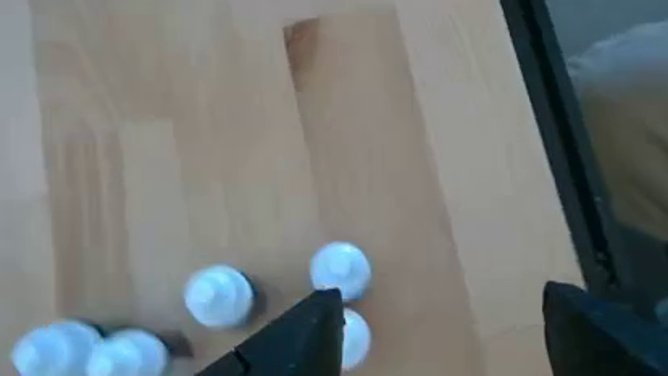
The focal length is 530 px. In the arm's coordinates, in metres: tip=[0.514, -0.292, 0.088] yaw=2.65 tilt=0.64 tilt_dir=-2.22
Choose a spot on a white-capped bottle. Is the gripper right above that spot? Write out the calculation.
White-capped bottle: pixel (52, 352)
Where the gripper would land: (394, 325)
Error right in the picture ≈ -0.095 m
Error up in the picture ≈ -0.010 m
Picture right, in the arm's axes = (cos(yaw), sin(yaw)) = (cos(2.65), sin(2.65)) = (-0.882, 0.472)
Picture up, in the arm's axes = (-sin(yaw), cos(yaw)) = (-0.472, -0.882)
Move = error right × picture right + error up × picture up = -0.095 × (-0.882, 0.472) + (-0.010) × (-0.472, -0.882) = (0.089, -0.036) m
Target = tip + move = (0.514, -0.292) + (0.089, -0.036) = (0.603, -0.328) m
Length of the move = √(0.089² + (-0.036)²) = 0.096 m
Lined up (within 0.02 m)? 0.096 ≥ 0.02, so no
